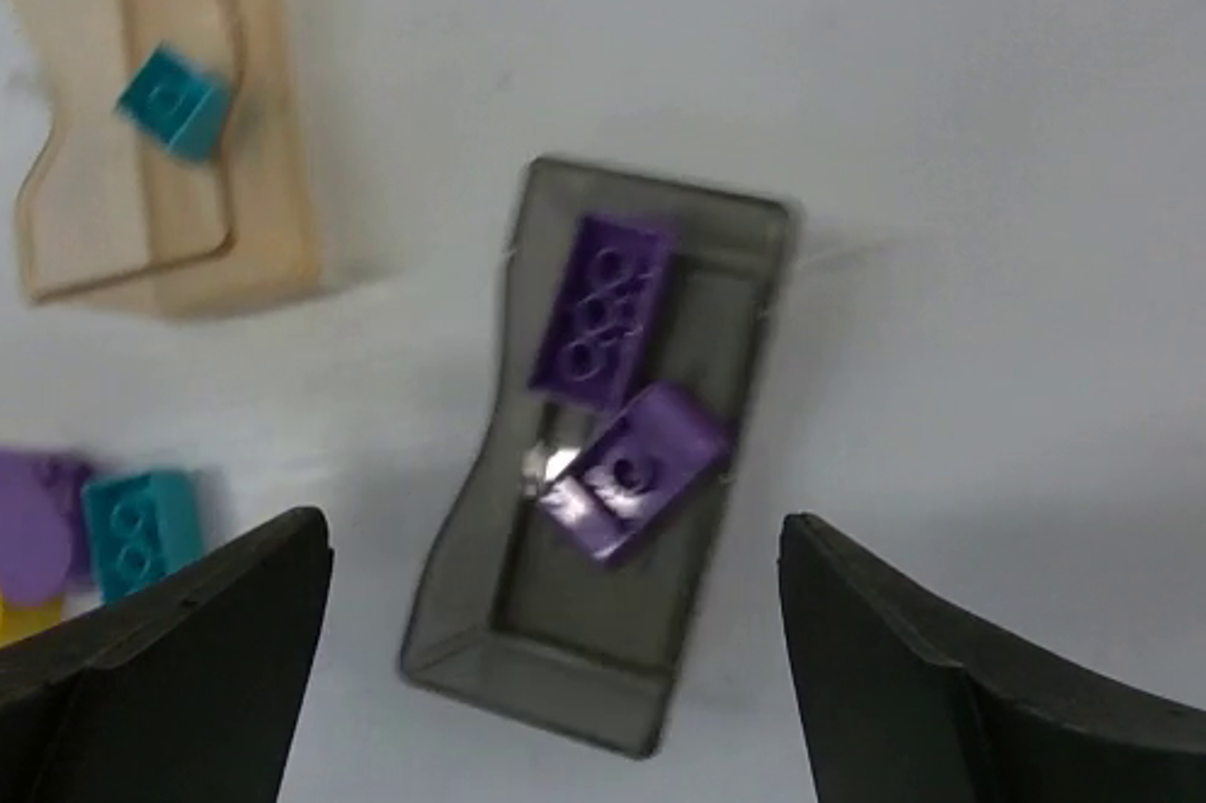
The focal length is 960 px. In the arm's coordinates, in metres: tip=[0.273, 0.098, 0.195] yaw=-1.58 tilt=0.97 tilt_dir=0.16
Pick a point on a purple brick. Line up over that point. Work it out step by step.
Purple brick: pixel (653, 452)
Going straight down, the gripper lands at: (703, 510)
Gap right in the picture ~ -0.013 m
Gap up in the picture ~ 0.019 m
Picture right, in the arm's axes = (cos(yaw), sin(yaw)) = (cos(-1.58), sin(-1.58)) = (-0.009, -1.000)
Picture up, in the arm's axes = (-sin(yaw), cos(yaw)) = (1.000, -0.009)
Move = gap right * picture right + gap up * picture up = -0.013 * (-0.009, -1.000) + 0.019 * (1.000, -0.009) = (0.019, 0.013) m
Goal = tip + move = (0.273, 0.098) + (0.019, 0.013) = (0.292, 0.111) m
Distance to move = sqrt(0.019**2 + 0.013**2) = 0.023 m
Already lined up (within 0.02 m)? 0.023 >= 0.02, so no
